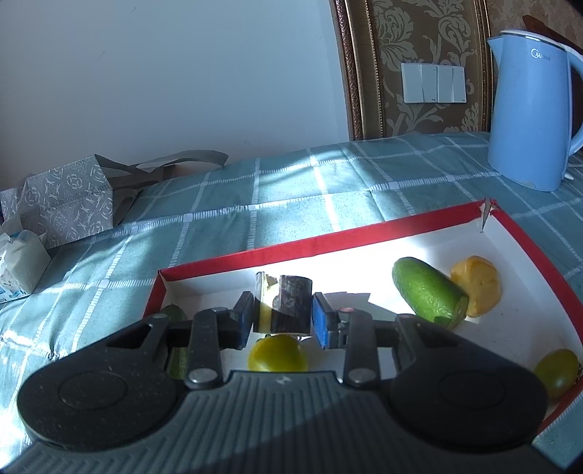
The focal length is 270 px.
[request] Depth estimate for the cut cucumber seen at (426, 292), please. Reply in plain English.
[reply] The z-distance from the camera to the cut cucumber seen at (426, 292) is 15.6 centimetres.
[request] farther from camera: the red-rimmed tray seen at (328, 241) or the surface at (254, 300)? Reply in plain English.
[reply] Between the red-rimmed tray seen at (328, 241) and the surface at (254, 300), the object deeper in the scene is the red-rimmed tray seen at (328, 241).
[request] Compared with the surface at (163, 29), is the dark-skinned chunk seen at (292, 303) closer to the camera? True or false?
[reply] True.
